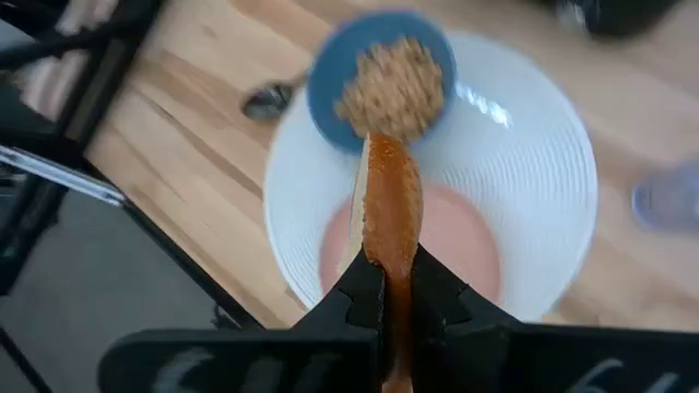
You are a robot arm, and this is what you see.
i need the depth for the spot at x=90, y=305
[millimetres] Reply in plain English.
About 1558 mm from the camera.
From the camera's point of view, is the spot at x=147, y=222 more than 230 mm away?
yep
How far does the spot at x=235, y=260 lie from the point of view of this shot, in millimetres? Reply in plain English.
Estimated at 470 mm.
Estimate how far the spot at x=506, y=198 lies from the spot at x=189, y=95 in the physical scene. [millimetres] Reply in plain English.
Roughly 451 mm.
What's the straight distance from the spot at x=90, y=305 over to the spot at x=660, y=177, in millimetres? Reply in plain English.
Approximately 1969 mm.
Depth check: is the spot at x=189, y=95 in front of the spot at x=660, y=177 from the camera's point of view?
nope
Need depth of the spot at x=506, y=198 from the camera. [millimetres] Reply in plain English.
Roughly 371 mm.
